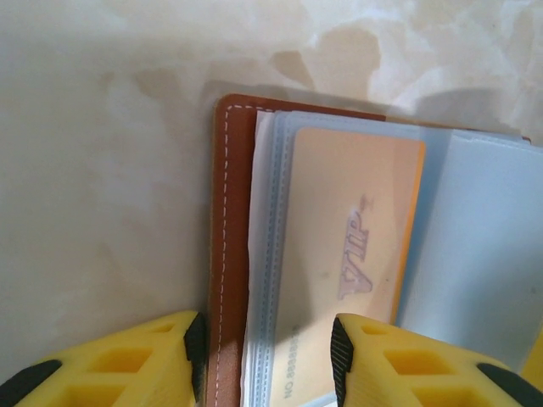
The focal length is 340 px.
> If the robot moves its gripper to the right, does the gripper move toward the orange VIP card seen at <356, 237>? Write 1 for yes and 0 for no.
1
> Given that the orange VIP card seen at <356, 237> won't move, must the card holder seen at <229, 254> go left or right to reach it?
right
